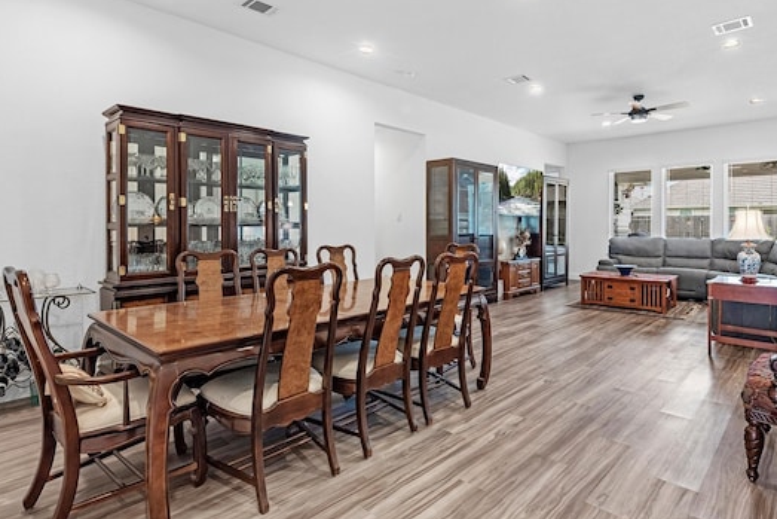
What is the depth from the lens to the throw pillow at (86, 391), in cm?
194.1
